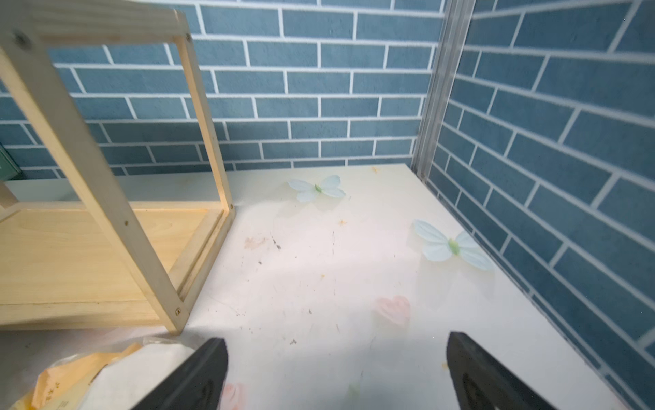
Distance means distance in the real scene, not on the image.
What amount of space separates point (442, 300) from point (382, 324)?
3.05 inches

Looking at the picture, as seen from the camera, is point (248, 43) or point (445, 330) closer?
point (445, 330)

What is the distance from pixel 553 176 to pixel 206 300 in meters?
0.423

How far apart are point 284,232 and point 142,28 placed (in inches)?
9.37

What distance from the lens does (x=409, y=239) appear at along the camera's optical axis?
335 mm

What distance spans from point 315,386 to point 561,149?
353 millimetres

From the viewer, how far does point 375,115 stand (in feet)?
1.607

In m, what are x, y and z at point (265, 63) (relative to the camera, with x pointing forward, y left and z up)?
(0.410, 0.118, 0.248)

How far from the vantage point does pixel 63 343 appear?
0.210 metres

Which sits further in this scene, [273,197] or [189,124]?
[189,124]

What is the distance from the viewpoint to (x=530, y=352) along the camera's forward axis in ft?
0.707

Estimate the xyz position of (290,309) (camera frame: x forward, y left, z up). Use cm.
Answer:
(24.1, 4.2, -9.5)

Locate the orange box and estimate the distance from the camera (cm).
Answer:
(70,383), 14.6 cm

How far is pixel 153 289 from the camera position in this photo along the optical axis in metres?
0.183

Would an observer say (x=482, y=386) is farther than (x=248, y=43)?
No

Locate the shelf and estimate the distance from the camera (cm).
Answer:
[89, 248], 26.6 cm

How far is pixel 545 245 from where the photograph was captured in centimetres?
29.3

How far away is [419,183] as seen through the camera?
462mm

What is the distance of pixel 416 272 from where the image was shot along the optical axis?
287 mm
